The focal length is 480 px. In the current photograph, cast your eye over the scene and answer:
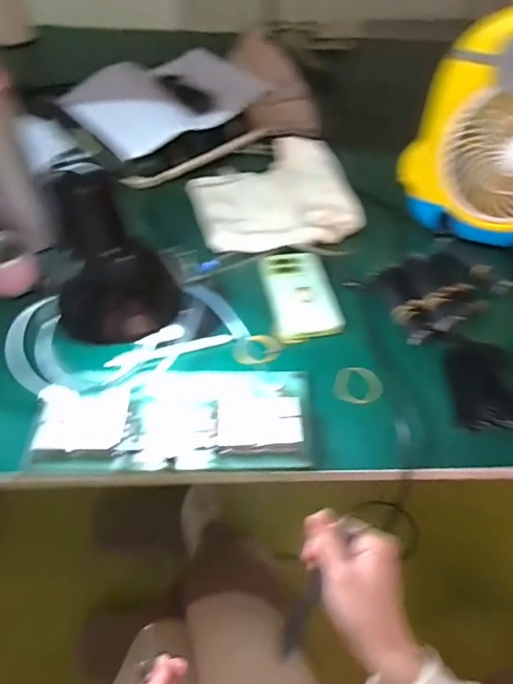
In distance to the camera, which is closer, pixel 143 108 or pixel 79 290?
pixel 79 290

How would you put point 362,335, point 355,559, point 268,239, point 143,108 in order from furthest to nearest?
point 143,108
point 268,239
point 362,335
point 355,559

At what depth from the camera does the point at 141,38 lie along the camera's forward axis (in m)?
1.328

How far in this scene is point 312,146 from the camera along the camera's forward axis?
2.537 ft

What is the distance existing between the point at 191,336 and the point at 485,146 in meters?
0.462

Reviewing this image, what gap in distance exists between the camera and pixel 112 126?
852 millimetres

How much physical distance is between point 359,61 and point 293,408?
3.147ft

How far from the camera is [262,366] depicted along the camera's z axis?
0.557 metres

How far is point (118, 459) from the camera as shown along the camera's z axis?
1.547 feet

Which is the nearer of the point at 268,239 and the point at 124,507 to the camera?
the point at 268,239

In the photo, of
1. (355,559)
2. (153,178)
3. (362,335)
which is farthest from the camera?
(153,178)

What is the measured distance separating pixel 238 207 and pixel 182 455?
40.5 centimetres

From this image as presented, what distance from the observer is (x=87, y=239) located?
0.369 m

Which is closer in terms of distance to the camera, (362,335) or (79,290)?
(79,290)

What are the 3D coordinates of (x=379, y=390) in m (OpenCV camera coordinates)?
(0.141, 0.057, 0.537)

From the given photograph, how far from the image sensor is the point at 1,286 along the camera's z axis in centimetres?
60.2

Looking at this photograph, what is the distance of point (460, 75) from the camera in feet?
1.962

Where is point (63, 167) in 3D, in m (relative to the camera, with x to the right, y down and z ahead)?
(-0.130, -0.116, 0.340)

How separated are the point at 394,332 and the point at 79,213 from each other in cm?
38.3

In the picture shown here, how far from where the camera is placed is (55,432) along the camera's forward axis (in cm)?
48.5

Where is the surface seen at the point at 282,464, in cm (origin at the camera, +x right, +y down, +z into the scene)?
(2.6, 12.4, 47.3)

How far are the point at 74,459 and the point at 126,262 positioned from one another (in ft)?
0.668

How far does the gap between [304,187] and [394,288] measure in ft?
0.717
